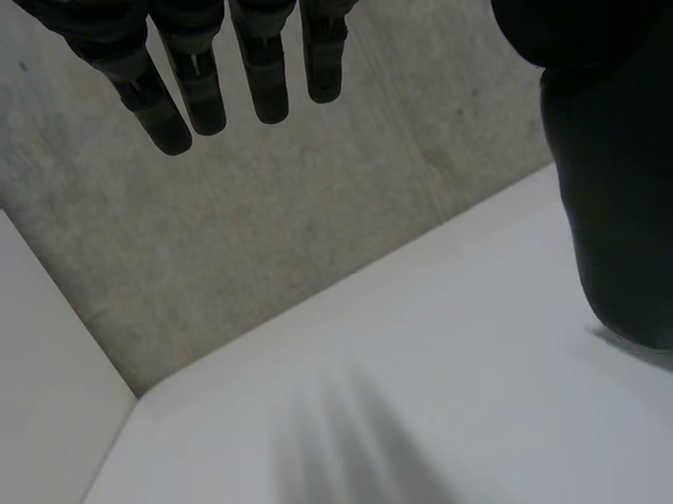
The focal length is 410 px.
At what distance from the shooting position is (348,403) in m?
0.335

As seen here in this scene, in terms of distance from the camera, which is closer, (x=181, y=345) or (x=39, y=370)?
(x=39, y=370)

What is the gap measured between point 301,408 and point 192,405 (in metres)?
0.194

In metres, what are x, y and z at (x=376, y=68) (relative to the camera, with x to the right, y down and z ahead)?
(0.060, -0.287, 0.631)

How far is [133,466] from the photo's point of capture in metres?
0.425

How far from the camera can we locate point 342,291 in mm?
613

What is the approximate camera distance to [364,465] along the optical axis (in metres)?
0.263

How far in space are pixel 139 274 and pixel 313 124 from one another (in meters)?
0.345

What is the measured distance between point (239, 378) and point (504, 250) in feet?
1.133

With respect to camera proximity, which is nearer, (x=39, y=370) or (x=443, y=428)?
(x=443, y=428)

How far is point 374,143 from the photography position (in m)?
0.648

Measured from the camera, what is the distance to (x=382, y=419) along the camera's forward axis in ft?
0.974

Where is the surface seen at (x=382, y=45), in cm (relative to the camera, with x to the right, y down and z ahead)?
(6.8, -32.1, 62.6)

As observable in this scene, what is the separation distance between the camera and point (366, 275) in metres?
0.627

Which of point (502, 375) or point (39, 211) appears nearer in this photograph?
point (502, 375)

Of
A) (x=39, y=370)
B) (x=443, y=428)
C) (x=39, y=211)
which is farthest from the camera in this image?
(x=39, y=211)

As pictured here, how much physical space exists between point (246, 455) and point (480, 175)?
559 millimetres

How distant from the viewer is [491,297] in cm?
38.0

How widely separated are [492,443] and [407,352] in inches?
5.46

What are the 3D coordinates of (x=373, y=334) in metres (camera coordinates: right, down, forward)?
(0.038, 0.082, 0.428)

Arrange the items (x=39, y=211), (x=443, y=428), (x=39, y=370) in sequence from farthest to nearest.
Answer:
(x=39, y=211), (x=39, y=370), (x=443, y=428)

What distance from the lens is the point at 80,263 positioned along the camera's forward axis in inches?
23.34

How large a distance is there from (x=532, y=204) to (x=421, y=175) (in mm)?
181
